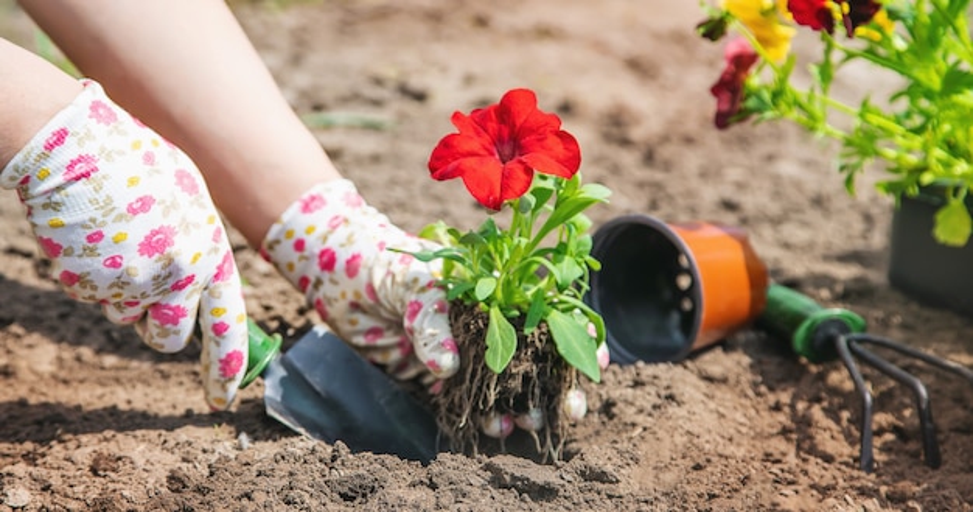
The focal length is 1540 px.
Q: How far back from the lens is the garden trowel located at (339,396) in cm?
A: 98.7cm.
Q: How far back from the lens is the exposed plant root located at (504,388) in cm?
A: 92.8cm.
Q: How far back from the lens is the potted flowering plant located at (518,276) in cm?
A: 92.5cm.
